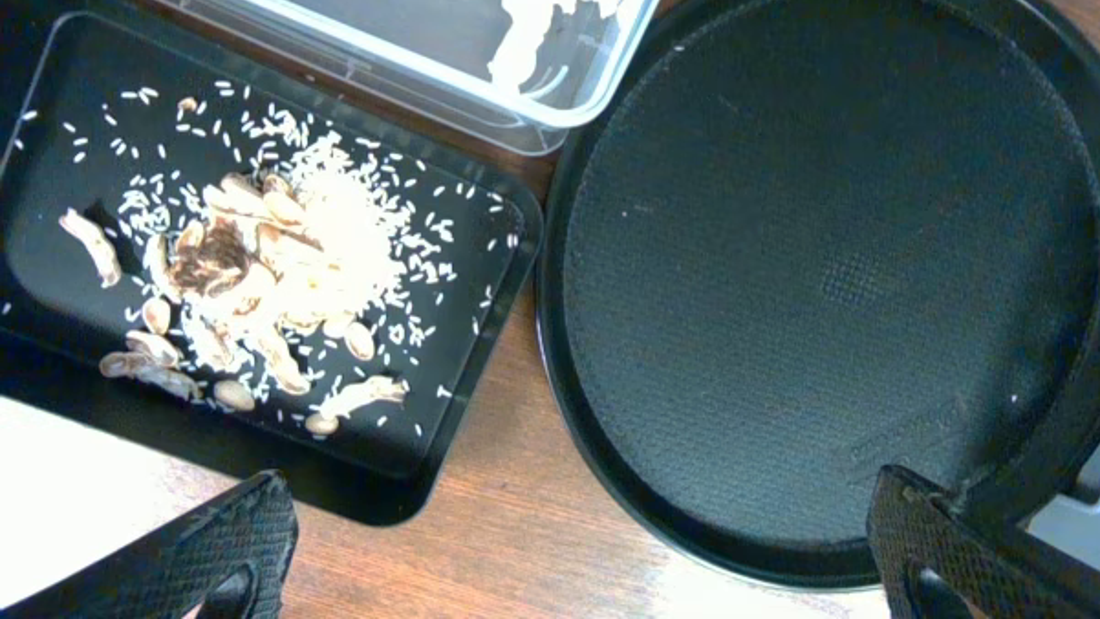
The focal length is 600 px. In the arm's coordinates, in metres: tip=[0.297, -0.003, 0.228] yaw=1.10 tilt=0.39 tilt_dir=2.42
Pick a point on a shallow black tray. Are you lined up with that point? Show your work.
Shallow black tray: at (92, 50)
Where the gripper would land: (543, 319)
Gap right in the picture ≈ -0.222 m
Gap up in the picture ≈ 0.133 m
Picture right, in the arm's axes = (cos(yaw), sin(yaw)) = (cos(1.10), sin(1.10)) = (0.454, 0.891)
Picture up, in the arm's axes = (-sin(yaw), cos(yaw)) = (-0.891, 0.454)
Move = gap right * picture right + gap up * picture up = -0.222 * (0.454, 0.891) + 0.133 * (-0.891, 0.454) = (-0.219, -0.137) m
Goal = tip + move = (0.297, -0.003) + (-0.219, -0.137) = (0.078, -0.140) m
Distance to move = sqrt((-0.219)^2 + (-0.137)^2) = 0.258 m
Lined up (within 0.02 m)? 0.258 >= 0.02, so no
